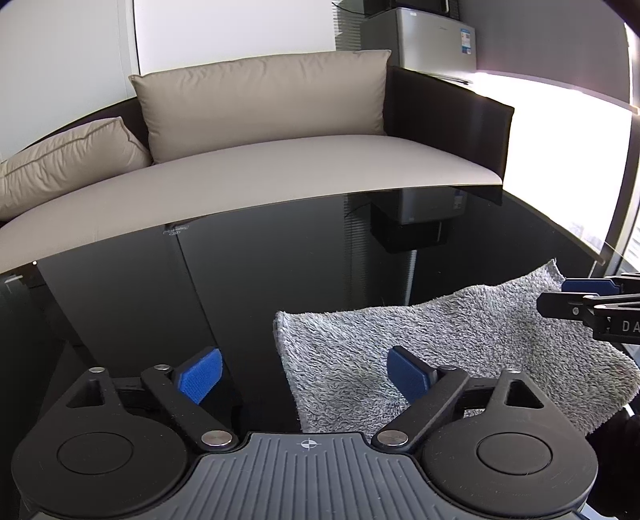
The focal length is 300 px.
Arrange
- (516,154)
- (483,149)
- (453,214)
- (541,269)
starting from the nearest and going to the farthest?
(541,269) < (453,214) < (483,149) < (516,154)

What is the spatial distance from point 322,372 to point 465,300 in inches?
5.02

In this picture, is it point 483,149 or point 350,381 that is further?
point 483,149

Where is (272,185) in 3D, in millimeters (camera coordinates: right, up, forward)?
(-66, 184, 554)

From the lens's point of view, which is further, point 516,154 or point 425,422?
point 516,154

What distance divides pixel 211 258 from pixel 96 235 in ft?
1.179

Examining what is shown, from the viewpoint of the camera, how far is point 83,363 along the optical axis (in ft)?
0.640

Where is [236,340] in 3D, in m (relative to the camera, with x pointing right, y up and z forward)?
(-0.051, -0.043, 0.209)

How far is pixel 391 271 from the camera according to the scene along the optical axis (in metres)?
0.258

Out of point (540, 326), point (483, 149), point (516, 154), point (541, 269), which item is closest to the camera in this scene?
point (540, 326)

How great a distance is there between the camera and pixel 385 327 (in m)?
0.199

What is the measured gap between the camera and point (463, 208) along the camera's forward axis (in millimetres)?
356

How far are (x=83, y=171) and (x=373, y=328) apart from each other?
108.2cm

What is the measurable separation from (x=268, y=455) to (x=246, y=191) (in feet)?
1.749

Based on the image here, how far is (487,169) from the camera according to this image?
2.214ft

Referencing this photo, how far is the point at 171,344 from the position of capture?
21.0 centimetres

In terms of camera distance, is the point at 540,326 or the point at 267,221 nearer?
the point at 540,326

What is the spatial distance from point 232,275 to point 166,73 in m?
0.992

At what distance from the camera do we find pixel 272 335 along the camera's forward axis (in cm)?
21.1

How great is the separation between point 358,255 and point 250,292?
107 millimetres

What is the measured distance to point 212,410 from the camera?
164mm

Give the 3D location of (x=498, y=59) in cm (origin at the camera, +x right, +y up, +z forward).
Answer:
(89.0, 102.6, 87.4)

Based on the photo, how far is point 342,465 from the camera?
0.051 meters
